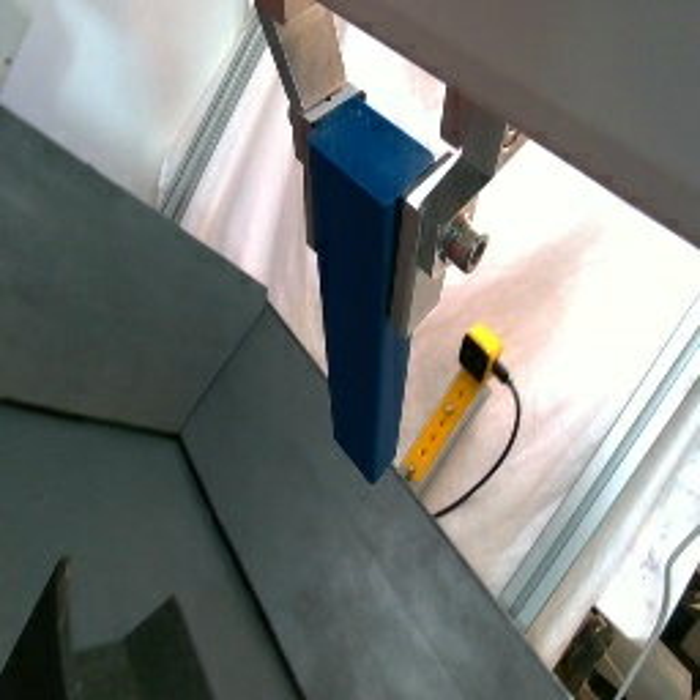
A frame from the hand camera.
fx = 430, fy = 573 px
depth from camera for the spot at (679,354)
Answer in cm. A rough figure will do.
48
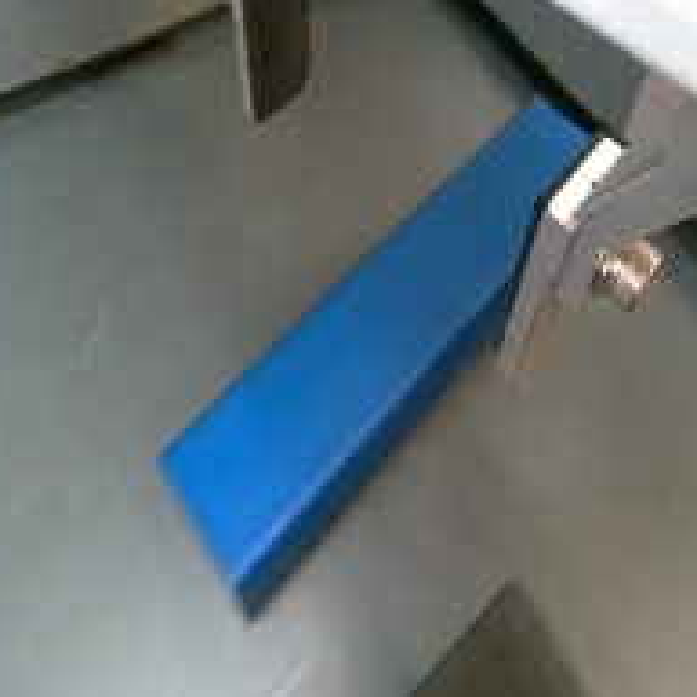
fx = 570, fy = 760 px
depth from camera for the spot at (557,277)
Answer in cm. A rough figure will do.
11
